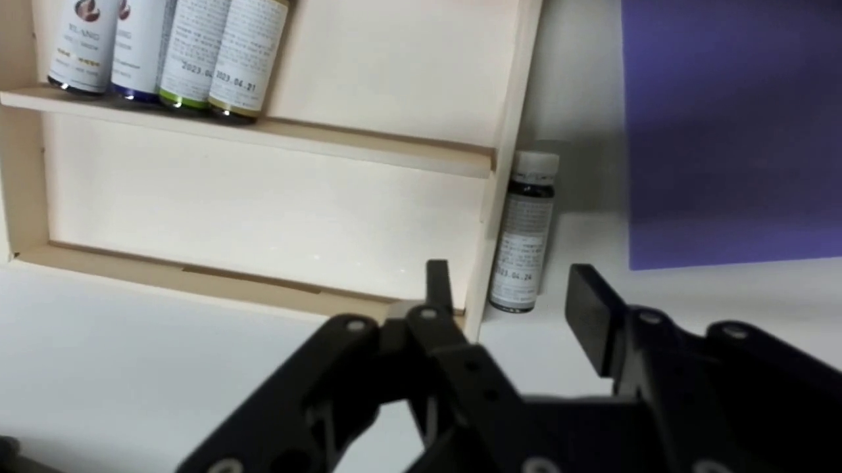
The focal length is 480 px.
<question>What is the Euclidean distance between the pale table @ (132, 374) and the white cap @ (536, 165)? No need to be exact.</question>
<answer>268 mm</answer>
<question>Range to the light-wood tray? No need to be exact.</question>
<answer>209 mm</answer>
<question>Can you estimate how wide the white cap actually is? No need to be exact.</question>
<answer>21 mm</answer>
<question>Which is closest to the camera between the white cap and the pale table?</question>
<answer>The white cap</answer>
